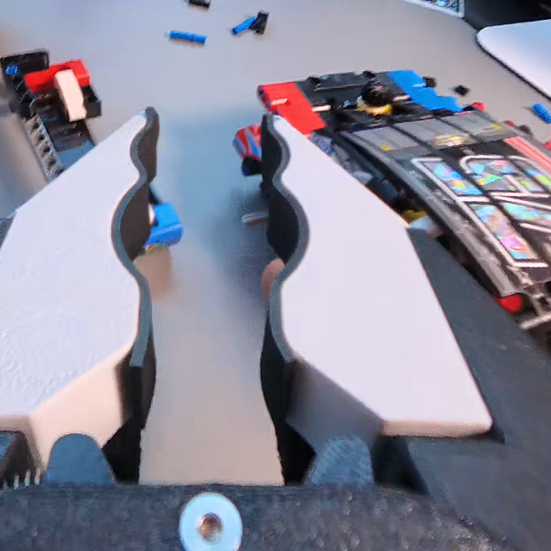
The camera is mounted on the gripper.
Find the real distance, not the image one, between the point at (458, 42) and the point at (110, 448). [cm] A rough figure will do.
38

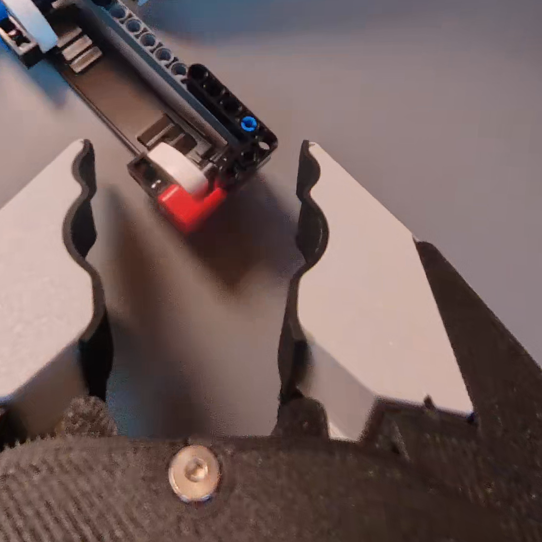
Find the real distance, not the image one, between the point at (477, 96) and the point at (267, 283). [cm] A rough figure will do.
12

